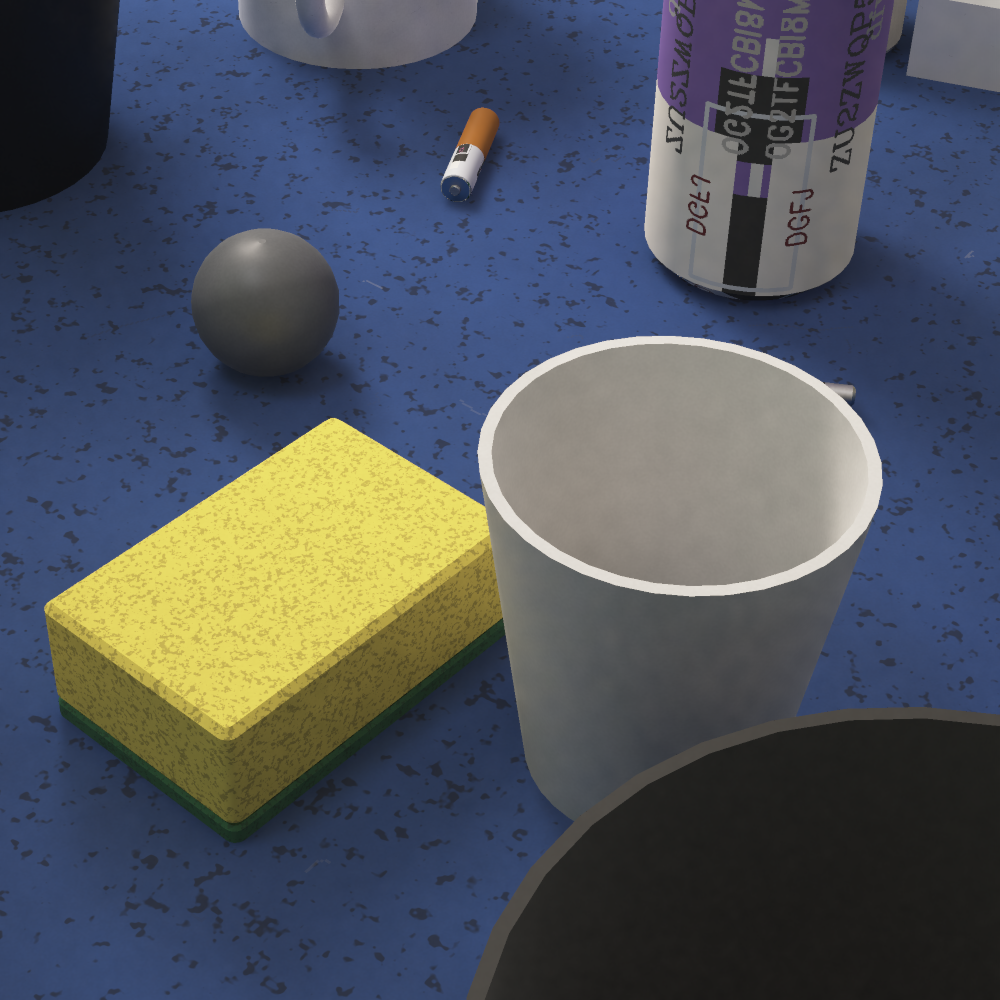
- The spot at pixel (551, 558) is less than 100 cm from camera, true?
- Yes
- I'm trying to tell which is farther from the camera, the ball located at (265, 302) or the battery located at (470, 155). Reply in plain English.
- My answer is the battery.
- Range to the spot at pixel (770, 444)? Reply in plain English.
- 50.2 cm, roughly.
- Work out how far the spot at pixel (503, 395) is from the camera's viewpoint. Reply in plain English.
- Its depth is about 48.1 cm.
